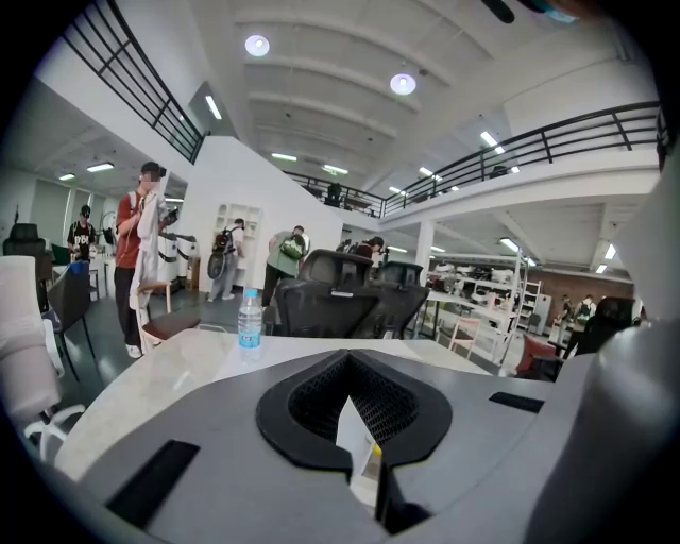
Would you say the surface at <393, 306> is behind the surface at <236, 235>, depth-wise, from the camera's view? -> no
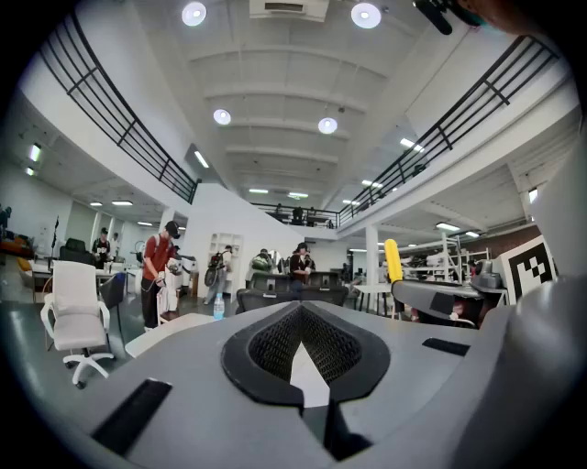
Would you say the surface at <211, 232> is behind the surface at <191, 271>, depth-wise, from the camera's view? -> yes
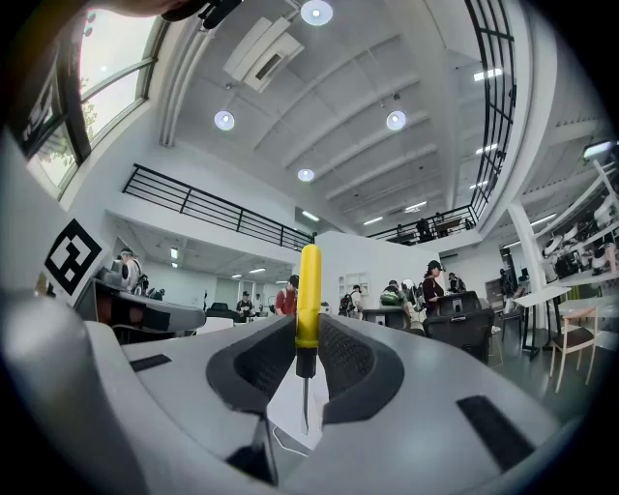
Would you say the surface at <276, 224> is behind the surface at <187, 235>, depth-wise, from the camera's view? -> yes
